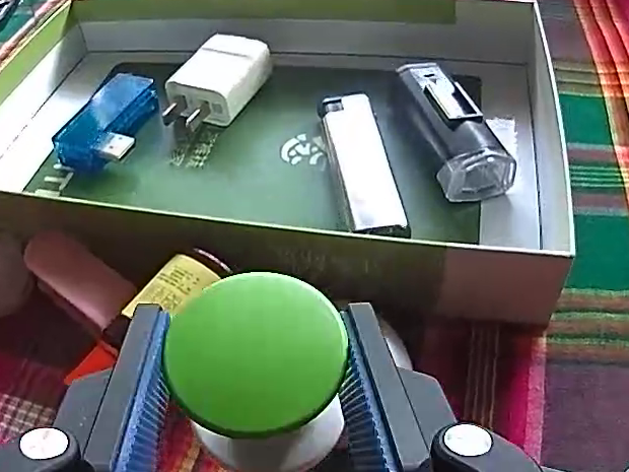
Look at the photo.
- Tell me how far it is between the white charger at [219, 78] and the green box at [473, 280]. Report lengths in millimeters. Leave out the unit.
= 145
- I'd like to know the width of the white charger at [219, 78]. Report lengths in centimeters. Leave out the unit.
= 5.0
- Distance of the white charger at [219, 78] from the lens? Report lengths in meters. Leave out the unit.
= 0.271
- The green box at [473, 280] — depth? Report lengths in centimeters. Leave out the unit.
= 17.2
